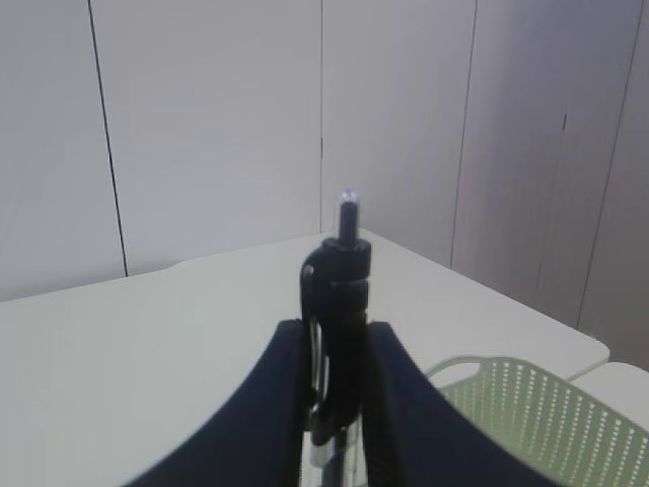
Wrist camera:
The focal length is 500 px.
[INFO] range to the spot at (305, 332): 112 millimeters
[INFO] the spot at (529, 31)-the spot at (7, 222) closer to camera: the spot at (7, 222)
[INFO] nearer to lens (the spot at (584, 100) / the spot at (294, 207)): the spot at (294, 207)
